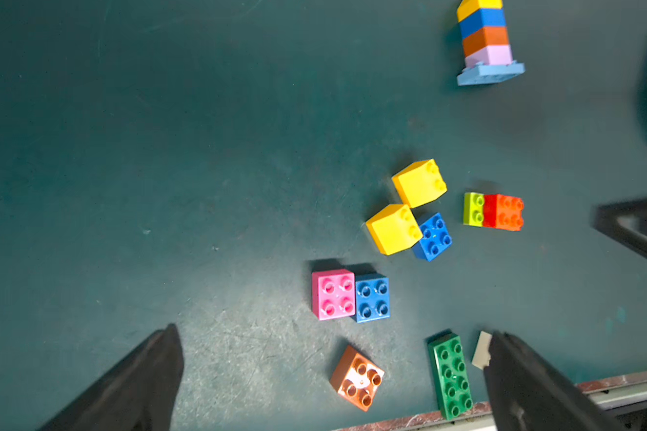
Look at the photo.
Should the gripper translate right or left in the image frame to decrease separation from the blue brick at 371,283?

right

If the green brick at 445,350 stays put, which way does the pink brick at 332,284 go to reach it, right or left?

right

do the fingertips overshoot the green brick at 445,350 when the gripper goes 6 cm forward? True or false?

false

